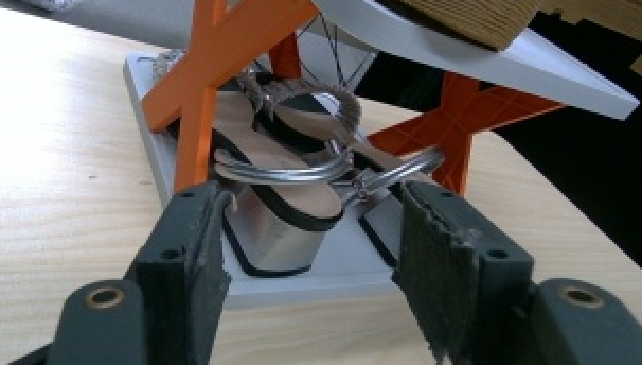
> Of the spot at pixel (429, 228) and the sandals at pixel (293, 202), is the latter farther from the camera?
yes
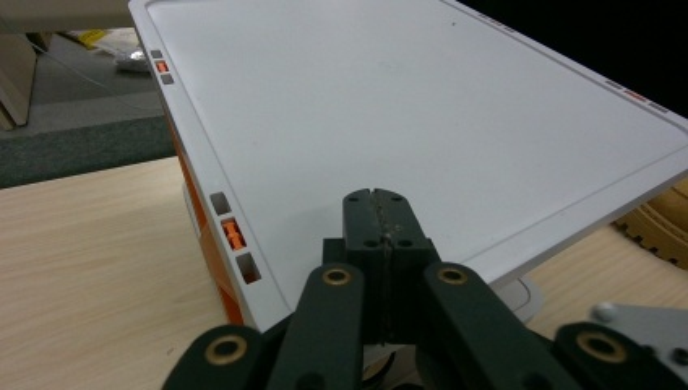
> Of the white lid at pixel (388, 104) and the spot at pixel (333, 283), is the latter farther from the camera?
no
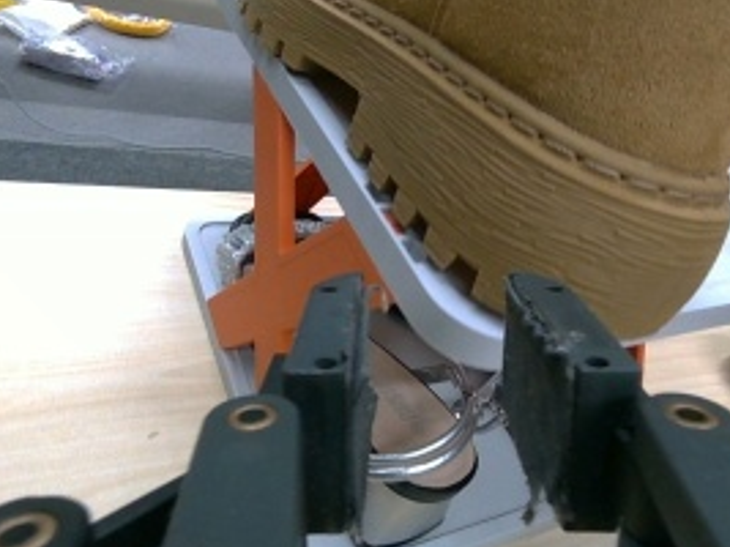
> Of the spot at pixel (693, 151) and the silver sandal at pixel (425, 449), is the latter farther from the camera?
yes
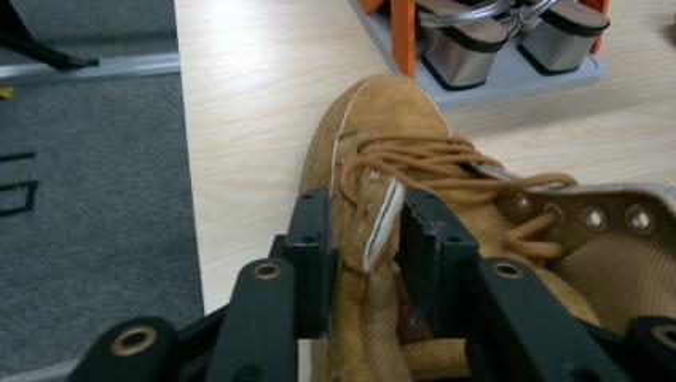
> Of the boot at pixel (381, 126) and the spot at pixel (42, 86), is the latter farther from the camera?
yes
